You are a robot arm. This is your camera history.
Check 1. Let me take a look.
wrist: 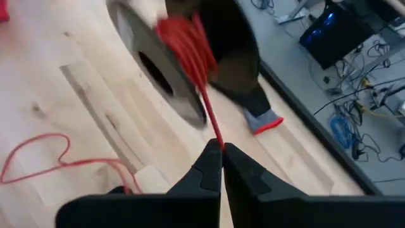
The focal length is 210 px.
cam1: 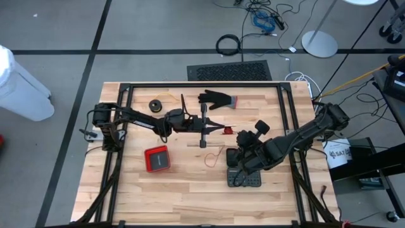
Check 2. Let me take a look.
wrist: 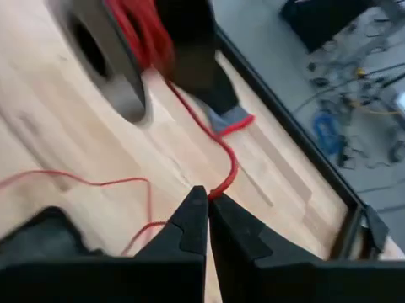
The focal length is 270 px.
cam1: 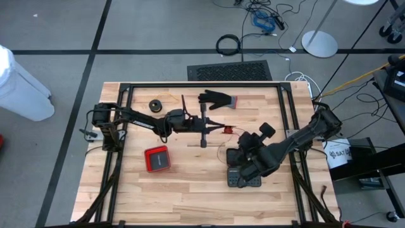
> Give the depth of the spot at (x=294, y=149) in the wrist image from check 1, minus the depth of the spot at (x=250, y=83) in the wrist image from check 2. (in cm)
-7.5 cm
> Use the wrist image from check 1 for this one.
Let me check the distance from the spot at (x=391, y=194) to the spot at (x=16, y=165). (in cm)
230.5 cm
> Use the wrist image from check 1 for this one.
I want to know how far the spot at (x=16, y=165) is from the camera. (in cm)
23.1 cm
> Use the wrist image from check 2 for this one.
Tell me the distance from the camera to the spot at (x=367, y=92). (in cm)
255.9 cm
